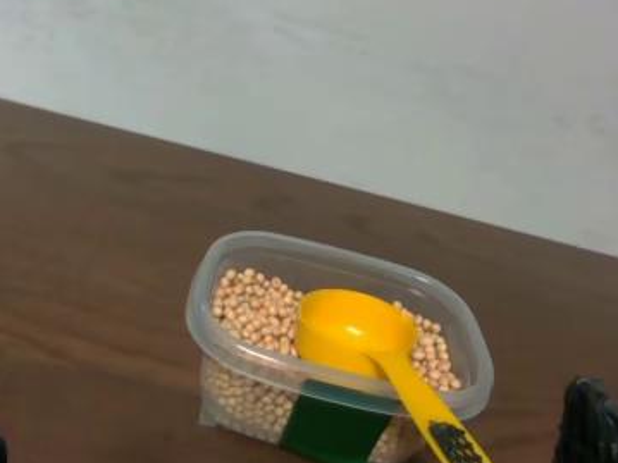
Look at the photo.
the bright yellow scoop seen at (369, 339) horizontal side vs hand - Right
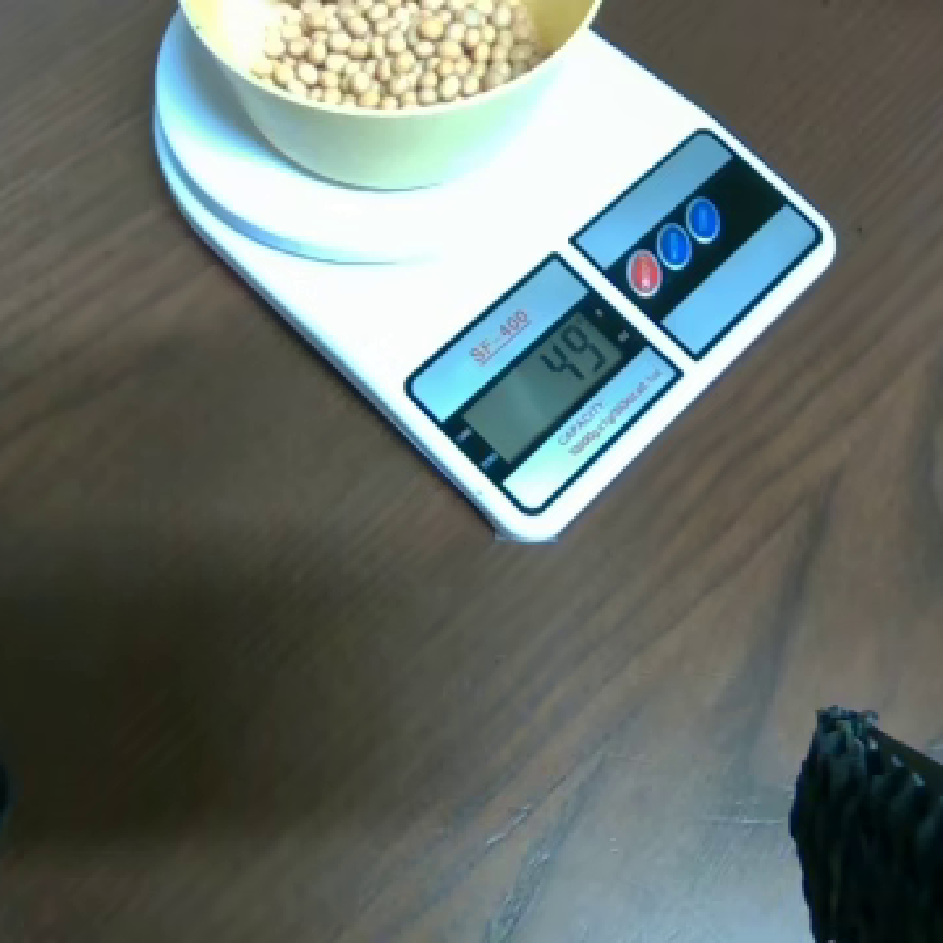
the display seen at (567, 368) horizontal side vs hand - Right
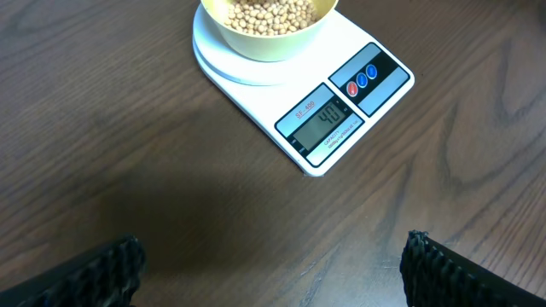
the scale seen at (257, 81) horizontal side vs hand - Left
